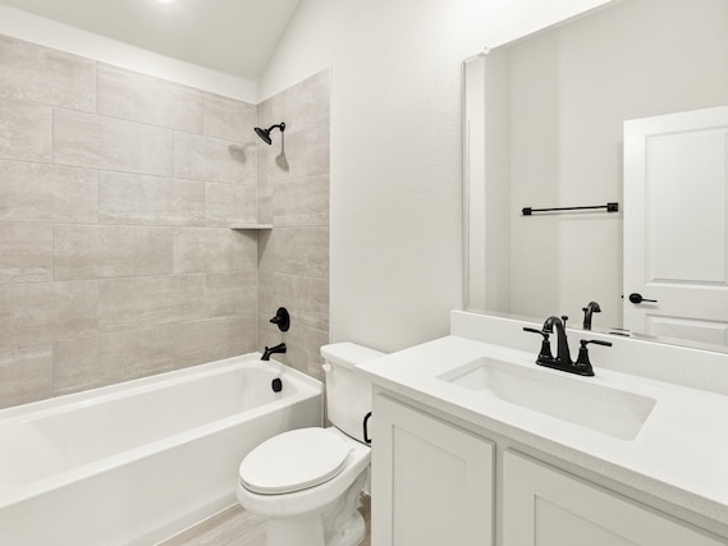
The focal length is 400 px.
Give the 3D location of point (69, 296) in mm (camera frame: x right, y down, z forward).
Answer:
(-1524, 119, 2027)

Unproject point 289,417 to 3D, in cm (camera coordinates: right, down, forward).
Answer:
(-39, 77, 210)

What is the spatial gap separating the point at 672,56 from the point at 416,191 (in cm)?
91

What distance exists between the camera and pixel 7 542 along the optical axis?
1.32 m

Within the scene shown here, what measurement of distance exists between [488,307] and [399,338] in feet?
1.58

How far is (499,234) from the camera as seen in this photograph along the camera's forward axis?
1489 millimetres

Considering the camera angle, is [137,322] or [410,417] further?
[137,322]

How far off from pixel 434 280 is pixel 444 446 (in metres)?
0.81

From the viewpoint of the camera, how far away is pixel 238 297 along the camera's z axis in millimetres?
2678

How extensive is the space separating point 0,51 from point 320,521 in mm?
2508

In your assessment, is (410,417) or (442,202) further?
(442,202)

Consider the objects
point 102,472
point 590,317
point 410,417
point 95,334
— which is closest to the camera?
point 410,417

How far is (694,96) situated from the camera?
107 centimetres

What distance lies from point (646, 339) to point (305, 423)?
5.40 ft

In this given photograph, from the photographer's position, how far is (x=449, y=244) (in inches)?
63.4

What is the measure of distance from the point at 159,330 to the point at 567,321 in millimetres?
2153

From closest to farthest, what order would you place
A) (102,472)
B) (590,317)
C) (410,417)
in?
(410,417), (590,317), (102,472)

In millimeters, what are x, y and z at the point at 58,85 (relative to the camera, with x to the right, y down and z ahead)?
(-1530, -941, 1958)

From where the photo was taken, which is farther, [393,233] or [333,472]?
[393,233]

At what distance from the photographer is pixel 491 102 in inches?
58.3

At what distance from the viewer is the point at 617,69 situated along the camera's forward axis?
1.20m

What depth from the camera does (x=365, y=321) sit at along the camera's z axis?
200 centimetres

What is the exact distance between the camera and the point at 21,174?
1866 millimetres
